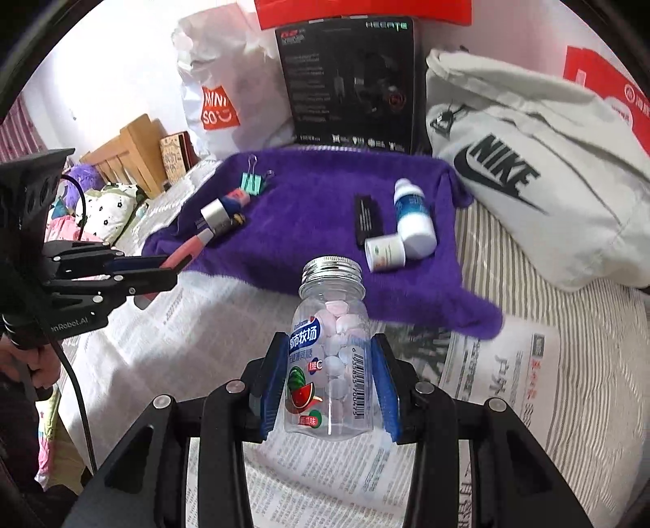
estimated 3D distance, pixel x=178, y=282 to pixel x=130, y=232 - 23.3 cm
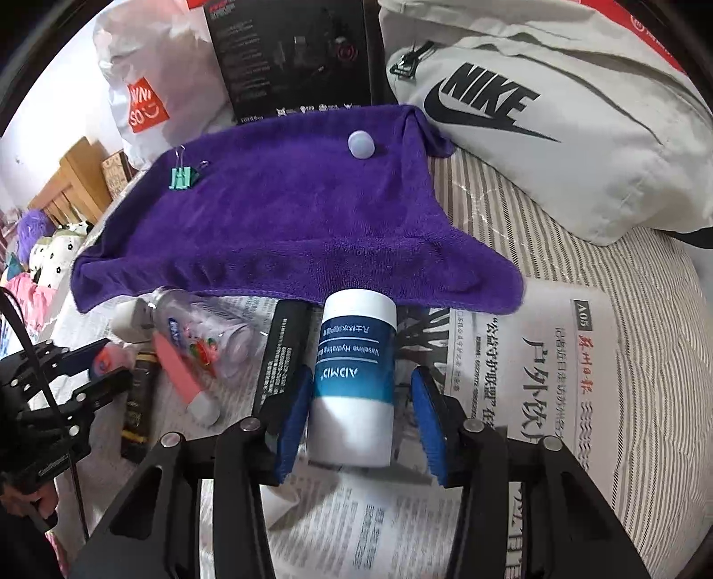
estimated 3D distance, pixel x=182, y=369 to pixel x=283, y=273 - 8.4 cm
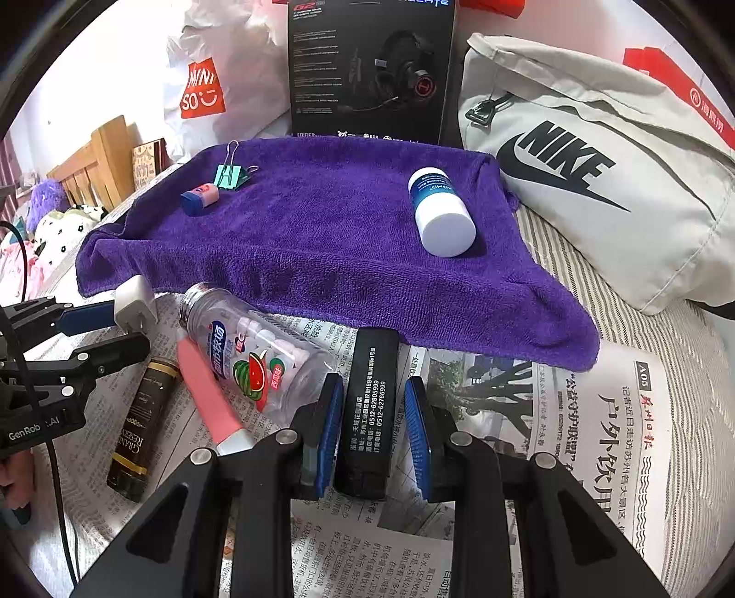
estimated 3D distance, pixel x=483, y=432 to pixel x=163, y=397 - 15.7 cm
